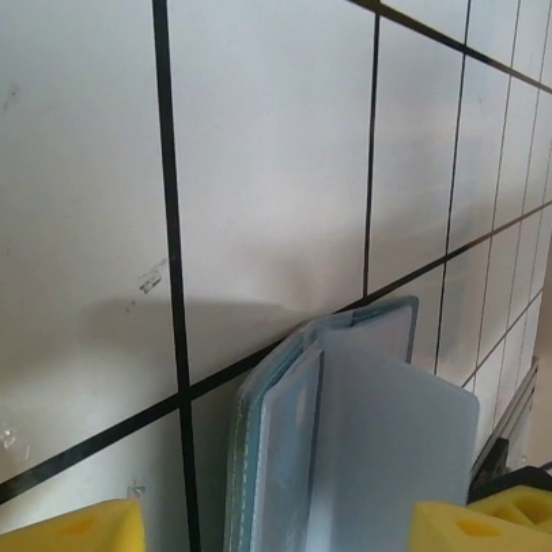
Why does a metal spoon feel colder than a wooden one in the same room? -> Metal conducts heat away from your hand faster than wood does.
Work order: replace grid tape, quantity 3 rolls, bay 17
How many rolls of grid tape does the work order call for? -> 3 rolls
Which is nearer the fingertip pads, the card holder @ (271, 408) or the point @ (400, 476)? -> The card holder
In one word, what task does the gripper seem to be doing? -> Grasping
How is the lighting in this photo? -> The light is soft and rather dim, with blurry shadows falling across the white surface.
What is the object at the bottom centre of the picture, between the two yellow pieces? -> It is a partly open, pale blue holder with clear plastic sleeves, like a card holder or small wallet.
